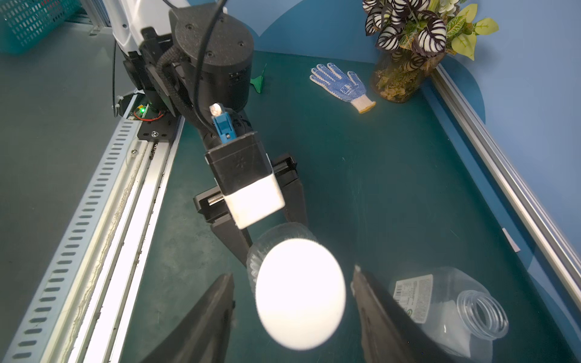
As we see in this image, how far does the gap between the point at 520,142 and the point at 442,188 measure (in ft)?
0.614

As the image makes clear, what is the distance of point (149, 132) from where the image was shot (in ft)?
1.442

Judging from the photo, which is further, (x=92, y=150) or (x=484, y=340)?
(x=92, y=150)

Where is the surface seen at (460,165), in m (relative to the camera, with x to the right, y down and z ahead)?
(0.458, -0.011, 0.550)

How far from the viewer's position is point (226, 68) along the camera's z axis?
6.90 inches

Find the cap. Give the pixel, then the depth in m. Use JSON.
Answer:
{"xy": [300, 291], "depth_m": 0.085}

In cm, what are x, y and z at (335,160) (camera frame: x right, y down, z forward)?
(10.8, -2.3, 49.4)

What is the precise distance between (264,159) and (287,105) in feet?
1.550

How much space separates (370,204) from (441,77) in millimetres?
483

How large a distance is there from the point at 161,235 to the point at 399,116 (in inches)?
26.26

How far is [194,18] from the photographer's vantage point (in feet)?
0.595

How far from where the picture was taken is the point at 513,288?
0.396 meters

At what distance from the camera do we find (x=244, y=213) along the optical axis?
0.121 m

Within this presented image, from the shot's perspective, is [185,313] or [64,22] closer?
[185,313]

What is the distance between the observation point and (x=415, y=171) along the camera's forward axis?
0.514 meters

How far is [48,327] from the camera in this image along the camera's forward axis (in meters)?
0.272

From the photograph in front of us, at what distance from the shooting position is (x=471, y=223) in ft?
1.504

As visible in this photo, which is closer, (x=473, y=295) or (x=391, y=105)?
(x=473, y=295)
